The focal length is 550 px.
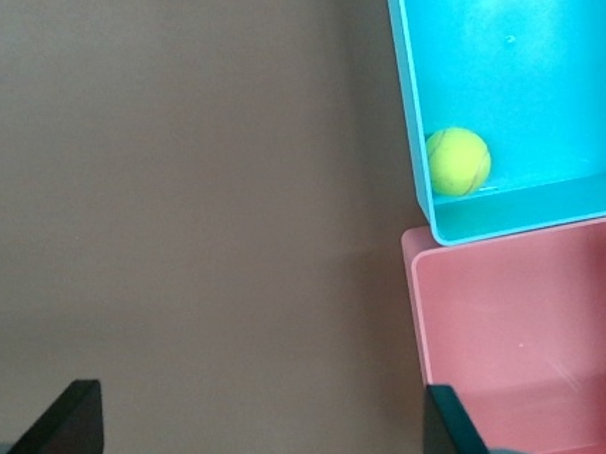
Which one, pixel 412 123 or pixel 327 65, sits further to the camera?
pixel 327 65

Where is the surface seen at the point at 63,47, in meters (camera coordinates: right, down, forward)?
(-0.232, -0.174, 0.519)

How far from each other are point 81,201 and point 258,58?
0.232m

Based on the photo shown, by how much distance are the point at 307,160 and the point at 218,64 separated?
129mm

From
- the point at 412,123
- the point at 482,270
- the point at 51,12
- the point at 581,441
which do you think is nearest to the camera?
the point at 412,123

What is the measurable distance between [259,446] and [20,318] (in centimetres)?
29.9

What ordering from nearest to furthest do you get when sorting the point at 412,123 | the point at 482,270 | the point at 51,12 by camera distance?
the point at 412,123, the point at 51,12, the point at 482,270

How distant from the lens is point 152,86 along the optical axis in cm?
53.0

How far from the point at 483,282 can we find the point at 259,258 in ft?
0.782

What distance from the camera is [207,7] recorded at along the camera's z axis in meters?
0.512

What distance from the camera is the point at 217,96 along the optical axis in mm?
534

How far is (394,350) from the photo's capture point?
1.992ft

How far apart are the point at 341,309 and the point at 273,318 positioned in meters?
0.074

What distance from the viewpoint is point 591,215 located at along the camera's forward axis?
0.443 meters

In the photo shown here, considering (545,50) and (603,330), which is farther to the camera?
(603,330)

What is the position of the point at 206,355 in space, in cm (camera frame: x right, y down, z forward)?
(-10.6, 14.0, 60.5)

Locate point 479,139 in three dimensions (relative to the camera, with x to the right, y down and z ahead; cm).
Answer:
(16.8, -8.4, 51.7)

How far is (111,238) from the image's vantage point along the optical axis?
569 mm

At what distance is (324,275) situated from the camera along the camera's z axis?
58.3 centimetres

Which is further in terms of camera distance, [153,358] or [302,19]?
[153,358]

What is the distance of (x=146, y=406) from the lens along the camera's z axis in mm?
620

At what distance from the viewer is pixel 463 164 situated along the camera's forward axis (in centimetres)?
50.6

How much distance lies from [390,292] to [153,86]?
322 mm
